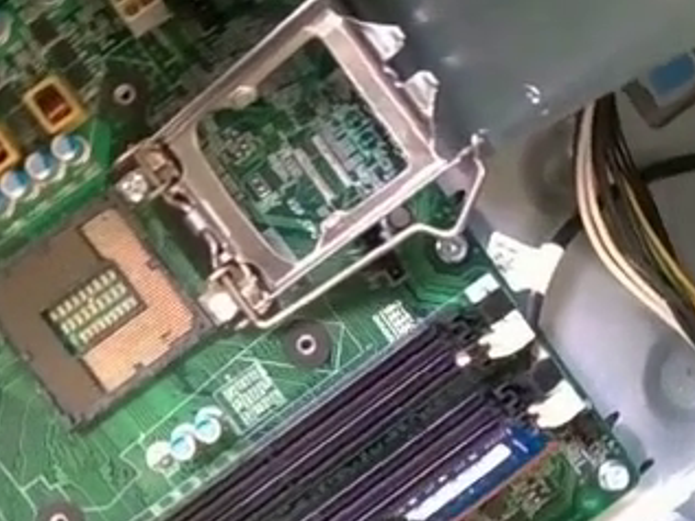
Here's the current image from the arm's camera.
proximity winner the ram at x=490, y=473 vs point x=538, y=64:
point x=538, y=64
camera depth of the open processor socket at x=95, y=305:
21 centimeters
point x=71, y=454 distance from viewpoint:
21 centimeters
